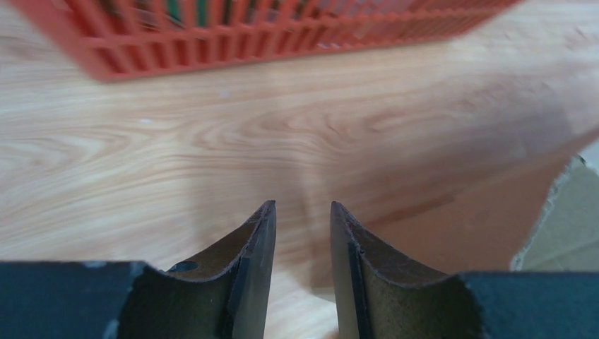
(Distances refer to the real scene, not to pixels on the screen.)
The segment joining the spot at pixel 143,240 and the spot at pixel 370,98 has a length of 9.2 in.
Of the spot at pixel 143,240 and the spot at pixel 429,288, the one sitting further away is the spot at pixel 143,240.
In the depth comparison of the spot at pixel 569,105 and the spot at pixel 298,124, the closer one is the spot at pixel 298,124.
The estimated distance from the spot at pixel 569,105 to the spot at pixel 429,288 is 20.2 in.
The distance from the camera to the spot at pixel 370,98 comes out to 11.9 in.
